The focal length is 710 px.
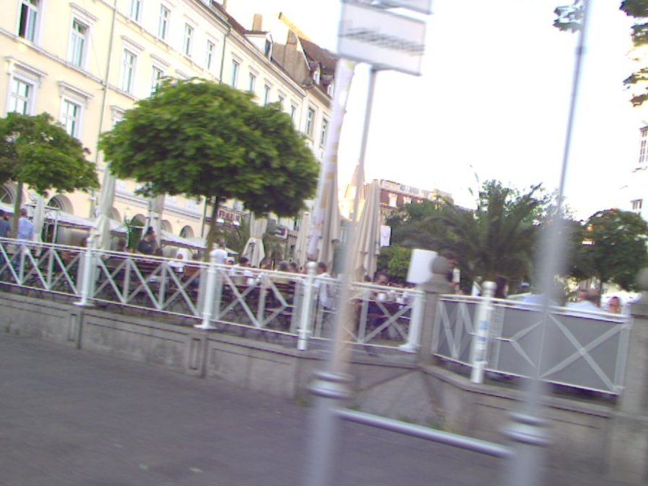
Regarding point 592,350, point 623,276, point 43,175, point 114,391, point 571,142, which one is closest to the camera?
point 571,142

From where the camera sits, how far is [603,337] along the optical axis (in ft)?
20.9

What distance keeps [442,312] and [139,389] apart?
3.57 m

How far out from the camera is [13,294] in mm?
13700

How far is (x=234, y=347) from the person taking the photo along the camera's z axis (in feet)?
28.7

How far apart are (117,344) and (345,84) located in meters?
7.96

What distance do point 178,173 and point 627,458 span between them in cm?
662

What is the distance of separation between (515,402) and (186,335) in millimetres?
4453

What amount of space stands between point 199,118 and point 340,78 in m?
7.35

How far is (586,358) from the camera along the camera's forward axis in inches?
250

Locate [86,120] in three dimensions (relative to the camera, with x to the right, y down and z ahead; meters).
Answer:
(-10.63, -5.24, 33.45)

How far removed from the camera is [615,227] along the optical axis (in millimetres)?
15055

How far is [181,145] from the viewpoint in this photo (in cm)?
978

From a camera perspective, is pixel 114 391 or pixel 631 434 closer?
pixel 631 434

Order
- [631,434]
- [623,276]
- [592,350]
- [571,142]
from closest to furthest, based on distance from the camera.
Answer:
[571,142]
[631,434]
[592,350]
[623,276]

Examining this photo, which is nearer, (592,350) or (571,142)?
(571,142)

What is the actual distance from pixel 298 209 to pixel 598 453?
6.29 m

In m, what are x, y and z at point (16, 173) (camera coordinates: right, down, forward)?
(-5.42, -1.15, 13.16)

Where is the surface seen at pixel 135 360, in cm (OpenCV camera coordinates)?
(-253, 154, 972)

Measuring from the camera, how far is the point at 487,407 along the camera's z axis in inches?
268

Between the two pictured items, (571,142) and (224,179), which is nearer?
(571,142)

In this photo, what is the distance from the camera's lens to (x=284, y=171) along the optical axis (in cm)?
1044

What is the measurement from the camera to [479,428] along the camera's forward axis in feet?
22.4
